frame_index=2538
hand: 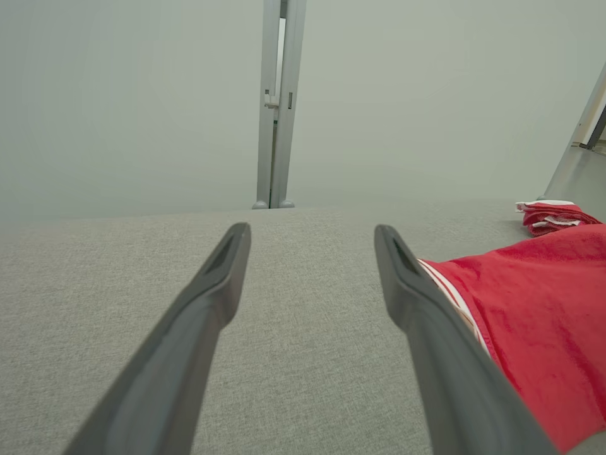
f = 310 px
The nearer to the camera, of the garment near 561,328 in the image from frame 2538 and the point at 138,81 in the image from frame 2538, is the garment near 561,328 in the image from frame 2538.
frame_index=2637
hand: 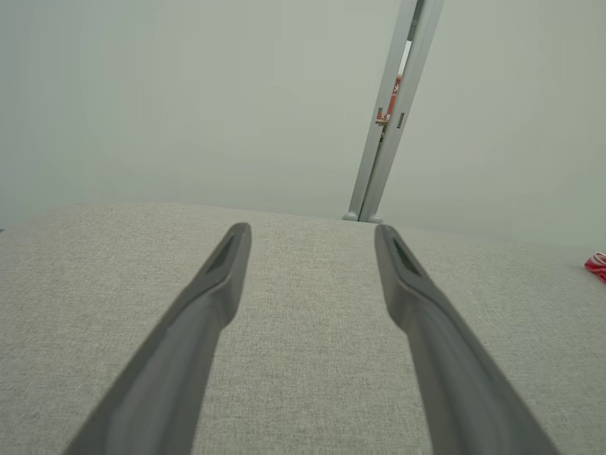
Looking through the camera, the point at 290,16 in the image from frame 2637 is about 577 millimeters away.
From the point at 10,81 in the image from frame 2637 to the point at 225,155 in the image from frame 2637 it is 462 millimeters.
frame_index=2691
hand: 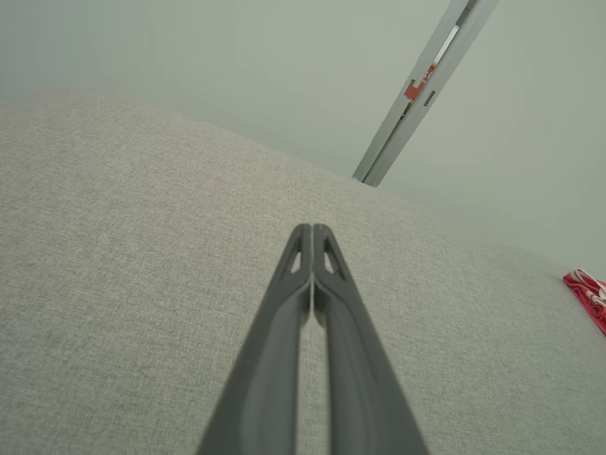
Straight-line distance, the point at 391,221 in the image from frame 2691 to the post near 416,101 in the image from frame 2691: 424 millimeters.
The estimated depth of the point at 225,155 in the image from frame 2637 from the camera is 707 millimeters.
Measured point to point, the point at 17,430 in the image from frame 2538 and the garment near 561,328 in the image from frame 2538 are 400 millimeters apart.
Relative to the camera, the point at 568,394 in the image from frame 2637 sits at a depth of 256 millimeters.
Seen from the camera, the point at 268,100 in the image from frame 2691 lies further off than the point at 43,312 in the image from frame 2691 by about 521 millimeters.
